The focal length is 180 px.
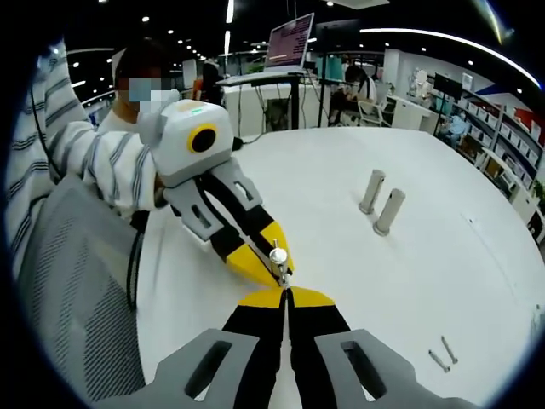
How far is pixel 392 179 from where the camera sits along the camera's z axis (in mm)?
317

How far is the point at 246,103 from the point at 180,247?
5.840ft

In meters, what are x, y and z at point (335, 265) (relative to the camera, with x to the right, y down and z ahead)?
(0.060, 0.063, 0.189)

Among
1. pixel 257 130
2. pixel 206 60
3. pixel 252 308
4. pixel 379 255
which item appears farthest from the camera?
pixel 206 60

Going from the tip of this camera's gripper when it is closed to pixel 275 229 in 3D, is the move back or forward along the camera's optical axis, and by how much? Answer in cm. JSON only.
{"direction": "forward", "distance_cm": 3.3}

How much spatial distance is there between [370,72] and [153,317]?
622.5cm

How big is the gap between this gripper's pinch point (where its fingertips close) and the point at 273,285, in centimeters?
1.6

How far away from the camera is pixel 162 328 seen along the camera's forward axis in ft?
0.41

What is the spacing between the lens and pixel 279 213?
24.9 cm

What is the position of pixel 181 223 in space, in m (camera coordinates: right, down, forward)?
(-0.145, 0.022, 0.236)

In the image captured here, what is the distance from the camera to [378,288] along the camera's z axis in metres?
0.16

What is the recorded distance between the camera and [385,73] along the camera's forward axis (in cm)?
350.0

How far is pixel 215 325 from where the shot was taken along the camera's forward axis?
139mm

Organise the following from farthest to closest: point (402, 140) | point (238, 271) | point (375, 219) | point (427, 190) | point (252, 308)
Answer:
point (402, 140), point (427, 190), point (375, 219), point (238, 271), point (252, 308)

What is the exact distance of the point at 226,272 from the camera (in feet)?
0.60

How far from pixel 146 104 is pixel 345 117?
244.9 centimetres

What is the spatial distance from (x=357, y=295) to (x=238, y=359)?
0.15 m

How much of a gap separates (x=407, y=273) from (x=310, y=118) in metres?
1.99

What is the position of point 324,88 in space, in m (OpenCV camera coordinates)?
(0.428, -1.198, 1.478)

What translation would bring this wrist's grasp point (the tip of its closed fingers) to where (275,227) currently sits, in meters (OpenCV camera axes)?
(-0.009, -0.045, 0.035)

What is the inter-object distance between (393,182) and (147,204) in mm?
407

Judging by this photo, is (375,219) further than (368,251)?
Yes

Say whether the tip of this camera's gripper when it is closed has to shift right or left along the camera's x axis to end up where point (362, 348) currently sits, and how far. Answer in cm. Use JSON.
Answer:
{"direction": "right", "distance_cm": 2.4}

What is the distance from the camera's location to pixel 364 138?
47.6cm

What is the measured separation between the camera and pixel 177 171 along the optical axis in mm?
129

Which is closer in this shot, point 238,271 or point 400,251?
point 238,271

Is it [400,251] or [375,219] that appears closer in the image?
[400,251]
